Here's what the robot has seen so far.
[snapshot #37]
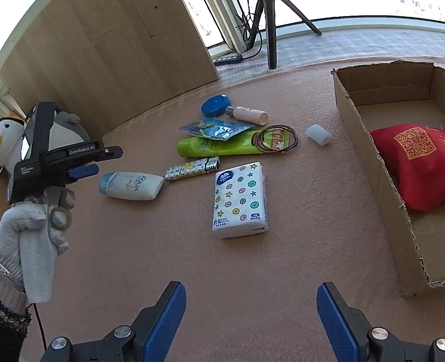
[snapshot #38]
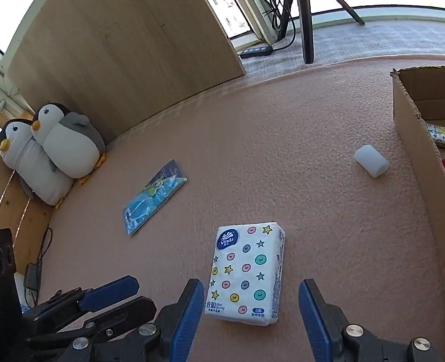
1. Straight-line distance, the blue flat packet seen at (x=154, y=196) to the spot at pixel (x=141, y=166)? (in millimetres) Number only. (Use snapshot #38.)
101
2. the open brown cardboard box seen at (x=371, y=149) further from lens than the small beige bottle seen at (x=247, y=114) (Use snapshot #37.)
No
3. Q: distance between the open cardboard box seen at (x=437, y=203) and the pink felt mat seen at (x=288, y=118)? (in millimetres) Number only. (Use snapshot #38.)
191
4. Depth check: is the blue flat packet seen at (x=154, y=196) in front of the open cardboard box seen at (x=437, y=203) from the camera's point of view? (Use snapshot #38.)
No
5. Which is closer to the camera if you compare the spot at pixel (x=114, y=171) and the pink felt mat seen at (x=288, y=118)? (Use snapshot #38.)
pink felt mat seen at (x=288, y=118)
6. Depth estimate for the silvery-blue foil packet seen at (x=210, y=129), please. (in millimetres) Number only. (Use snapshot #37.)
338
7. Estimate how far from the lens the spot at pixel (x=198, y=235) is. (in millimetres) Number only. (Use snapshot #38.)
239
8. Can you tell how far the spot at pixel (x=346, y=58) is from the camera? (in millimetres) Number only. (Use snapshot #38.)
292
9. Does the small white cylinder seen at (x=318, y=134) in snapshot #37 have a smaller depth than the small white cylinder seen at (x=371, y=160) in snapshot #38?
No
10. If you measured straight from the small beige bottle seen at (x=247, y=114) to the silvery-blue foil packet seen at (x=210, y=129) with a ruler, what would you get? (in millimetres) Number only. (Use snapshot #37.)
57
